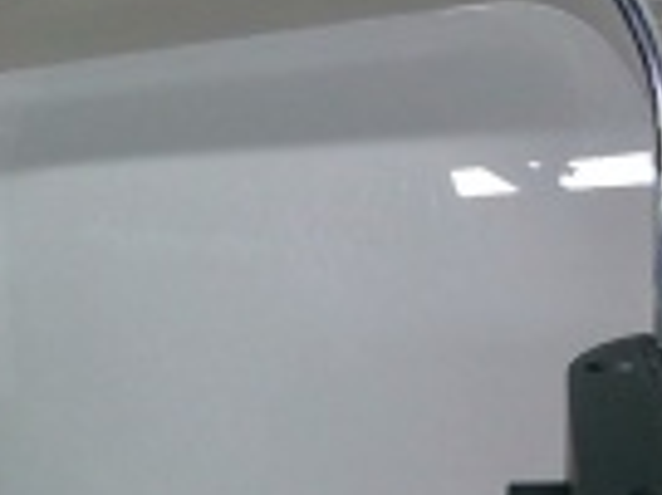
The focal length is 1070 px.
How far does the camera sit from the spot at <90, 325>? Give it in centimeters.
About 19.4 cm.
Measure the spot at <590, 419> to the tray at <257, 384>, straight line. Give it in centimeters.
That's roughly 9.4 cm.
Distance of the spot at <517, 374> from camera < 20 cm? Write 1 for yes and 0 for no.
1
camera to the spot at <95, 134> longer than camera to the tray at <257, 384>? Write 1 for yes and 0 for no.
1
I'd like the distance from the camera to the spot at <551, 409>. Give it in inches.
Roughly 5.4 in.
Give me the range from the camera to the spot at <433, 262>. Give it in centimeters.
The depth is 16.1 cm.
